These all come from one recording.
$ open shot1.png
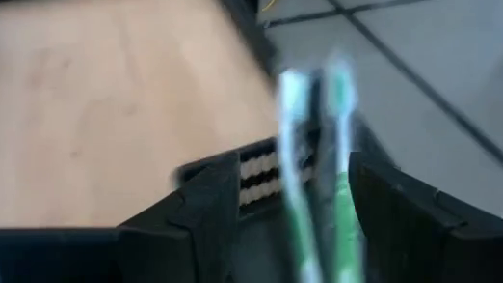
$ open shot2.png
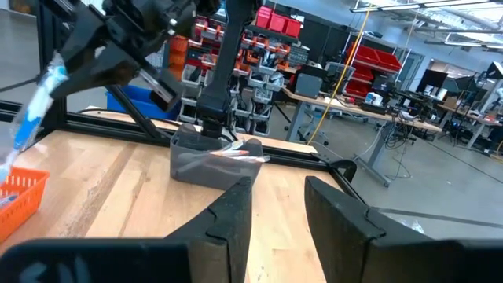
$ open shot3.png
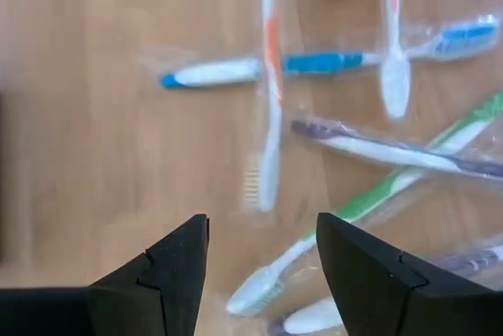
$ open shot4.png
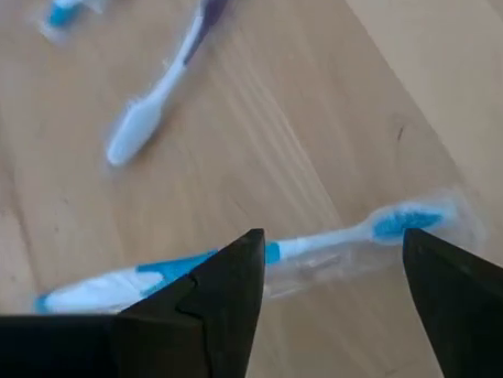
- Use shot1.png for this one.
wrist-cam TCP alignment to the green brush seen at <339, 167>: Right: 31 millimeters and down: 33 millimeters
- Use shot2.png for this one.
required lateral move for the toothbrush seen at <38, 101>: Left
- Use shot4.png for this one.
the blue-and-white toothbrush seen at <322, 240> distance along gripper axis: 26 millimeters
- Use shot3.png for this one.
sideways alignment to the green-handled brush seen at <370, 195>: Right: 62 millimeters
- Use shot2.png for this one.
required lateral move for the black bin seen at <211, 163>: Left
